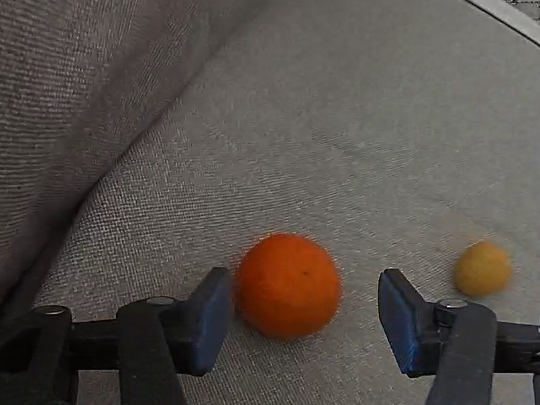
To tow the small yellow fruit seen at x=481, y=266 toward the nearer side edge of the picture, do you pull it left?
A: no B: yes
A
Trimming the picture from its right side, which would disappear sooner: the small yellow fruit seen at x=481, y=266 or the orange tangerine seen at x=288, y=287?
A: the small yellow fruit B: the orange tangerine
A
